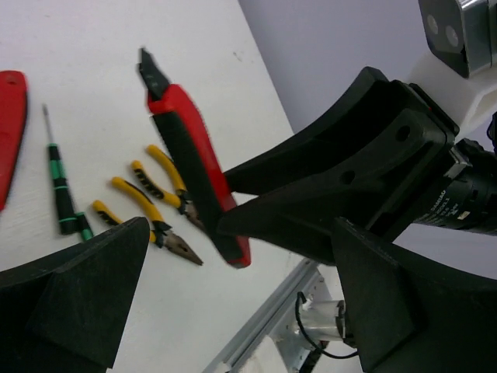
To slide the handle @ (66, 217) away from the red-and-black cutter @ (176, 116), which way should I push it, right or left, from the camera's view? left
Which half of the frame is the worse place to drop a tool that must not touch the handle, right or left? left
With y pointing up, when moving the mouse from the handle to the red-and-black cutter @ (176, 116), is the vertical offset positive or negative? positive
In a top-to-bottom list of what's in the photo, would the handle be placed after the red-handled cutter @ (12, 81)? yes
